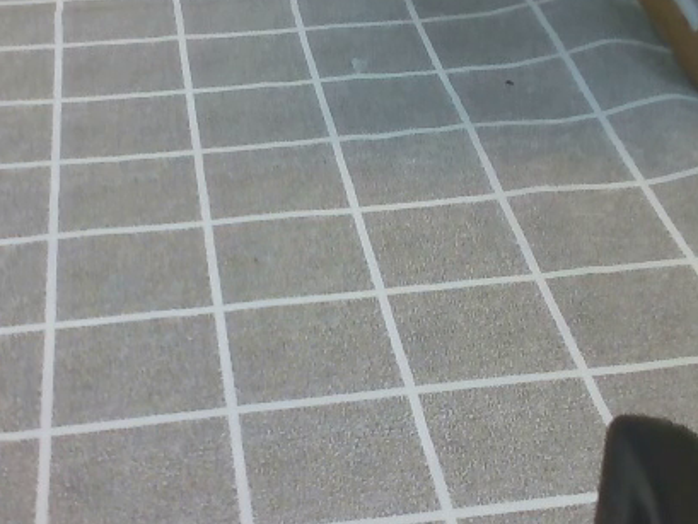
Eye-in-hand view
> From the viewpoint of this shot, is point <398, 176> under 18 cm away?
No
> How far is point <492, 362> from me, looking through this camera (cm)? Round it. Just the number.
28
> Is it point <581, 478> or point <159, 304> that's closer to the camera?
point <581, 478>
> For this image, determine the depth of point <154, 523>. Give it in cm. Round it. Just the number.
24
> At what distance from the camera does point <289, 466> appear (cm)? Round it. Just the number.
26
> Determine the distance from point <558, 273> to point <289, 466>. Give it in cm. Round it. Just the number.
11
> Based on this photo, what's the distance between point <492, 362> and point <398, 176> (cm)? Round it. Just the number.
8
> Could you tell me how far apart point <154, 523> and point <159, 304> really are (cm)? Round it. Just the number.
7
